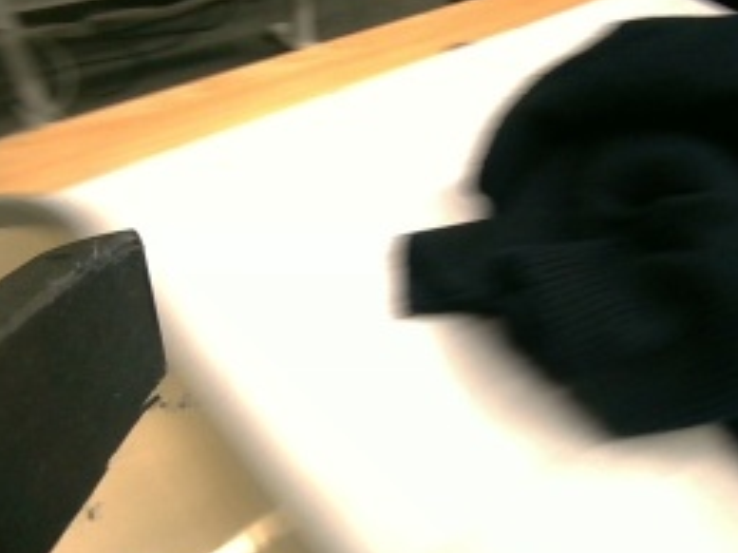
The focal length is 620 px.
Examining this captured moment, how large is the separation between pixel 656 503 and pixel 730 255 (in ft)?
0.341

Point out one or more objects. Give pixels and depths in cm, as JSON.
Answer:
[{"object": "cloth", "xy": [671, 249], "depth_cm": 23.8}]

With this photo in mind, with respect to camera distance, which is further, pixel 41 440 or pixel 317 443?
pixel 317 443

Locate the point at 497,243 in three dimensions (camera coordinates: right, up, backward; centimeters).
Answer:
(6.4, 1.6, -30.1)

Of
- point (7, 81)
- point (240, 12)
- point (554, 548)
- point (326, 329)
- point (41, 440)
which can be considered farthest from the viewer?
point (240, 12)

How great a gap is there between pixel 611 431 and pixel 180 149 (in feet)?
0.983

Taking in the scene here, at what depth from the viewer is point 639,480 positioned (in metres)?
0.244

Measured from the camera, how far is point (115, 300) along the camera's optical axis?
0.262 feet

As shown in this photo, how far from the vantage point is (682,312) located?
0.755ft

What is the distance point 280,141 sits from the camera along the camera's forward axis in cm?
40.9

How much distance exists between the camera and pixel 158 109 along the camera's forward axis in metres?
0.460

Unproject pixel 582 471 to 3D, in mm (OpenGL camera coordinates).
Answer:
(89, -81, -247)

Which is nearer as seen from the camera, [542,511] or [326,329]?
[542,511]

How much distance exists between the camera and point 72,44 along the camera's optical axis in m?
1.861

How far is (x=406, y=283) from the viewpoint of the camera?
316 mm

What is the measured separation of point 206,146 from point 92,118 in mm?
105

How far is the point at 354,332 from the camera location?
11.76 inches

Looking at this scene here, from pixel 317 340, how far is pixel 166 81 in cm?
163.8
